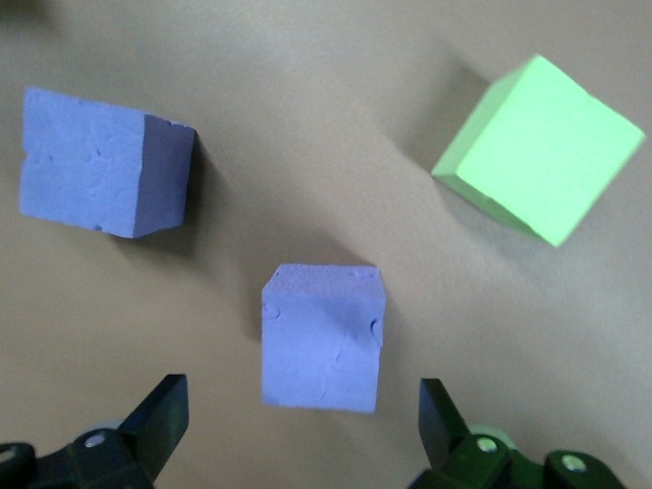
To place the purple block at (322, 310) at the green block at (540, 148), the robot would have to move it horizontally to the right in the image.
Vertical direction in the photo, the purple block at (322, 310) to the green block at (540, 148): up.
